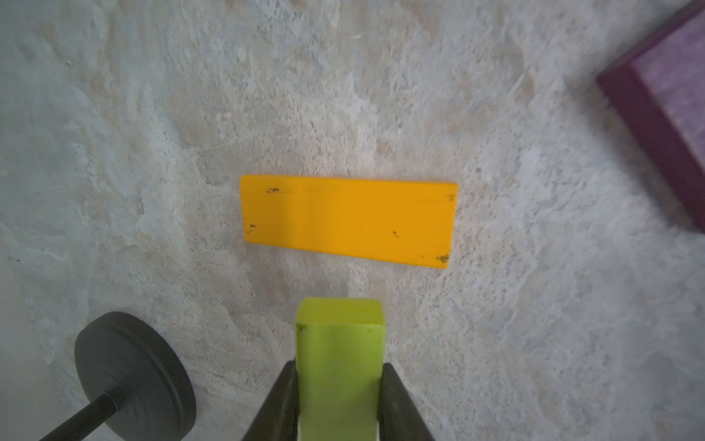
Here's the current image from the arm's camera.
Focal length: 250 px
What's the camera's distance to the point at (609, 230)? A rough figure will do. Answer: about 3 inches
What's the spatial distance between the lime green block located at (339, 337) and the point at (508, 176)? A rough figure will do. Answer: about 3 inches
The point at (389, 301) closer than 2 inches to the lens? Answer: no
